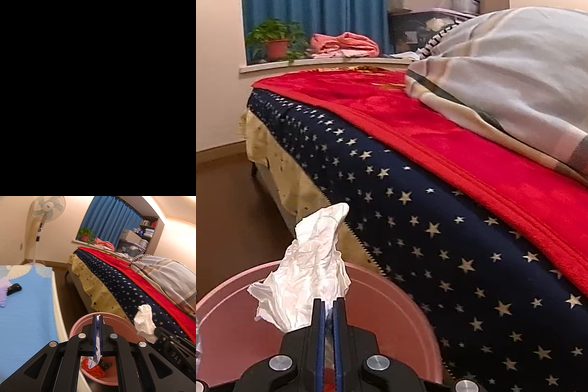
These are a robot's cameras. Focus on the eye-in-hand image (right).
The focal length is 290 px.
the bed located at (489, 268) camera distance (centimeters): 17.6
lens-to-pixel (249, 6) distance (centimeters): 154.8
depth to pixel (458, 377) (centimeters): 20.4
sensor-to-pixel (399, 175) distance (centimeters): 26.0
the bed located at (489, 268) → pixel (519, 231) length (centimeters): 3.2
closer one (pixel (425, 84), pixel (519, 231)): pixel (519, 231)
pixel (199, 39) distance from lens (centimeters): 105.3
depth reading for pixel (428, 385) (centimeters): 7.0
